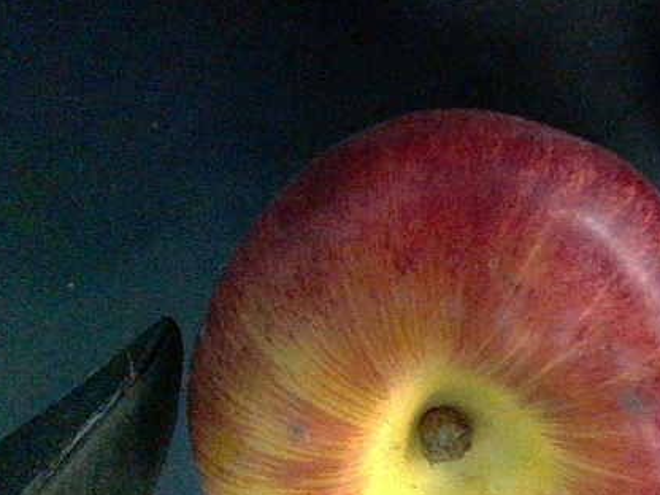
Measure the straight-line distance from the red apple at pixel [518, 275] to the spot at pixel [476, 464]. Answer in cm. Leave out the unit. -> 2.4
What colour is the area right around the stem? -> Bright yellow
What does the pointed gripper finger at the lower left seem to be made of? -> It looks like dark plastic or rubber, though the dim light makes it hard to be certain.
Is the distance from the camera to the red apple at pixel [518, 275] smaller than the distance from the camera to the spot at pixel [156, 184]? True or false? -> true
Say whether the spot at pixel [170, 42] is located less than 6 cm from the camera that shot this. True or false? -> false
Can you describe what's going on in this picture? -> A large apple, seen from its stem end, fills much of the right side and runs out of the frame. A dark, pointed gripper finger sits beside it at the lower left. The background is a plain, dark bluish surface, and the picture is dim and grainy.
